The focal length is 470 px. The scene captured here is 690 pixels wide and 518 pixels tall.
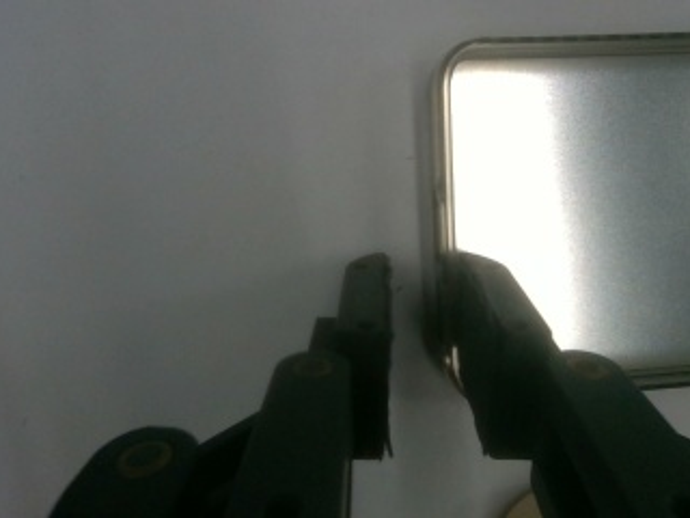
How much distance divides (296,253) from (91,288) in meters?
0.047

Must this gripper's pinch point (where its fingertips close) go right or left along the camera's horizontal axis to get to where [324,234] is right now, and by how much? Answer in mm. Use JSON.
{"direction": "left", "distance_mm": 22}

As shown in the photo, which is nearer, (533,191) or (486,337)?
(486,337)

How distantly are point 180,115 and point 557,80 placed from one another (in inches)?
3.41

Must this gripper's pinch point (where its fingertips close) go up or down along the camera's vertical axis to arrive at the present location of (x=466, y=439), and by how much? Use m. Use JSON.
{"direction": "down", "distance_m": 0.039}

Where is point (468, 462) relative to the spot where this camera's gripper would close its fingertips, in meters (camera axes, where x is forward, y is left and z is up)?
(0.006, -0.015, -0.045)

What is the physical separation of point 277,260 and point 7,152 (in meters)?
0.062

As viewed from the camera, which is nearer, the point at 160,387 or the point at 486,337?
the point at 486,337

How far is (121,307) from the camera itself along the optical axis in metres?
0.112

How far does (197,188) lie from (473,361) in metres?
0.071

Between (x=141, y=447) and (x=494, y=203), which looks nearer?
(x=141, y=447)

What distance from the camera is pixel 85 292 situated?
0.111 metres

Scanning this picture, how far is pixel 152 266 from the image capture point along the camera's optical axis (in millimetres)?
111

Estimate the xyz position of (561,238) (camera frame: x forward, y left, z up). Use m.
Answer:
(0.110, -0.053, 0.005)

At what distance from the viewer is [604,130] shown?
107mm

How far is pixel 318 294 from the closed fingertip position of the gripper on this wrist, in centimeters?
2.3

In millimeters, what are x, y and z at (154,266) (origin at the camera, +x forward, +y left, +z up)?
(111, 43, -2)

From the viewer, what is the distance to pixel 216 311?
0.112 metres

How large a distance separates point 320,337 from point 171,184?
5.6 cm

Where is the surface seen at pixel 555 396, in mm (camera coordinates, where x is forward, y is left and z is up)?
(61, -28, -18)

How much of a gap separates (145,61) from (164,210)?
32 millimetres

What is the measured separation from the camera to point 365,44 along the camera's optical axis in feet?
0.344

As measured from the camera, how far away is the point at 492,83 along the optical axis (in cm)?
10.5

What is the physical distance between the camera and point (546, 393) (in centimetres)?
6.3

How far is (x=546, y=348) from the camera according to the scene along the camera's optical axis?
0.067 metres
